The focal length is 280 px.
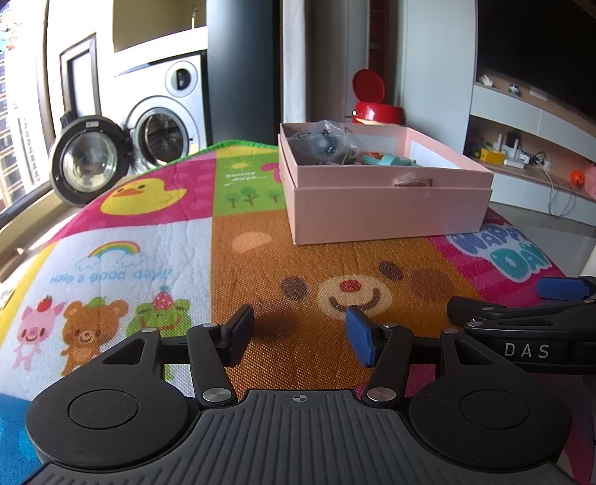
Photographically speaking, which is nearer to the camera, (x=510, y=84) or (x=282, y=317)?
(x=282, y=317)

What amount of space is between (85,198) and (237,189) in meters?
1.387

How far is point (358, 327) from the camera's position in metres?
0.117

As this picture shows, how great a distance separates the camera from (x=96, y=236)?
23.9 centimetres

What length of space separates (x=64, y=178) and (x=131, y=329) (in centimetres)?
147.4

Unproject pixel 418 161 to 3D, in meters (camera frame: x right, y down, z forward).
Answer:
(0.168, -0.118, 0.355)

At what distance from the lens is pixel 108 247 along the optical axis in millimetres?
224

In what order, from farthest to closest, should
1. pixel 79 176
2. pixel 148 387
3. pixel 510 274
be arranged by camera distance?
pixel 79 176 > pixel 510 274 > pixel 148 387

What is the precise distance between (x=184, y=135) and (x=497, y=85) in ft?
6.292

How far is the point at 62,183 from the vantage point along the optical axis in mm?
1029

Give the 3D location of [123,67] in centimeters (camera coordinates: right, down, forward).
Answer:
(-96.0, -97.3, 105.8)

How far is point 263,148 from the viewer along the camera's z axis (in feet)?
1.506

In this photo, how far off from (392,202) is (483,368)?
17.7cm

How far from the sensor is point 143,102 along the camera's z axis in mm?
1143

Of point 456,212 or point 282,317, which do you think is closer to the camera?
point 282,317

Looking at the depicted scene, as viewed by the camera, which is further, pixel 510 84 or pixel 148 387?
pixel 510 84

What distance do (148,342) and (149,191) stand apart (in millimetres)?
316

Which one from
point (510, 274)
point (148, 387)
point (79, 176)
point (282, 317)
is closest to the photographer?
point (148, 387)

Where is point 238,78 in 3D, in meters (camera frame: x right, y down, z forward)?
(-0.266, -0.739, 1.052)

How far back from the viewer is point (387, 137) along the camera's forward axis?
1.219 ft

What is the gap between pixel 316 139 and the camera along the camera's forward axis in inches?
10.54

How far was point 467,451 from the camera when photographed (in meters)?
0.037

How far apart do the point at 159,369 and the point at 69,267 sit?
8.33 inches
